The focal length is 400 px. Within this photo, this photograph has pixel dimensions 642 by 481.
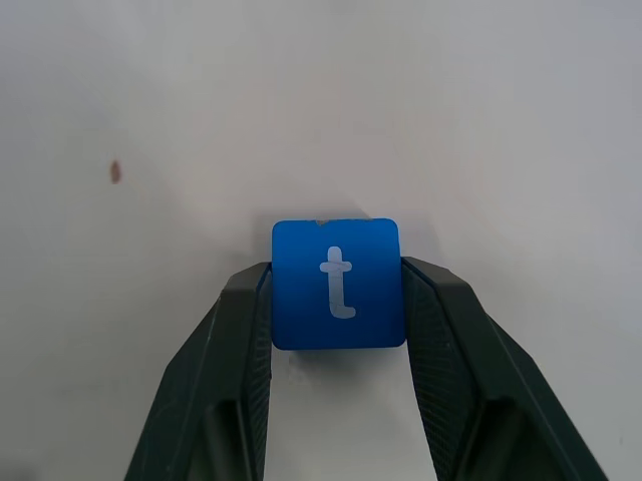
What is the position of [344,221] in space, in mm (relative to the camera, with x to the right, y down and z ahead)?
(7, -4, 97)

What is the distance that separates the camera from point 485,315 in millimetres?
68

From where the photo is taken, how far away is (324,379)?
0.103 m

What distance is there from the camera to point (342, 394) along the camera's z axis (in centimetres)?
10.1

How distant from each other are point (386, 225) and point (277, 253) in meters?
0.027

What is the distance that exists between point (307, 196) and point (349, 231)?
0.024 metres

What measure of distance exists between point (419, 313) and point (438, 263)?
3.5cm

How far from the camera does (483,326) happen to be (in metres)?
0.066

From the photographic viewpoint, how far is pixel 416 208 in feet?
0.377

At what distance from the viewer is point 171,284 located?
0.354ft

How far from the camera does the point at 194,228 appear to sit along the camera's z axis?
111 millimetres

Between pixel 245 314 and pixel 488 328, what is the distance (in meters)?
0.042

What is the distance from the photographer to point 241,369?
0.061m

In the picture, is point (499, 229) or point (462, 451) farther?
point (499, 229)

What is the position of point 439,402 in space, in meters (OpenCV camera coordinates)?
(0.022, 0.029, 0.070)

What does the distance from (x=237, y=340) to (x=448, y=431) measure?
39 mm

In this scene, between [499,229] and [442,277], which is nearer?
[442,277]

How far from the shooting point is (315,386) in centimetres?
10.3

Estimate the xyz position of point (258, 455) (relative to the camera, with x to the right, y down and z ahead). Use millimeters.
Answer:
(-10, 38, 69)

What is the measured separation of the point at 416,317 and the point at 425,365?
11 mm

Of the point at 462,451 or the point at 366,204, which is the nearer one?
the point at 462,451
